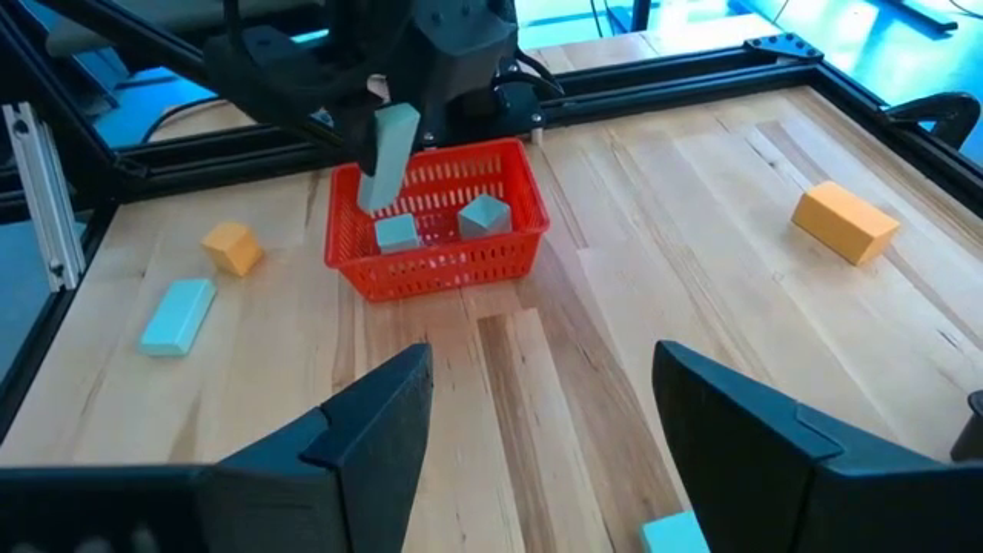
After flipping this image so left swaps with right, is the orange block @ (837,217) on the left or right?
Answer: left
Which way, left or right in the camera view, would the orange block @ (837,217) need to slide to close the horizontal gap with the small teal block @ (169,335)?
Answer: left
Does a leftward nudge carry the small teal block @ (169,335) away from the centre or toward the centre of the image?
Answer: away from the centre
Scanning upward from the bottom edge of the image, which of the small teal block @ (169,335) or the orange block @ (837,217) do you hit last?
Answer: the orange block
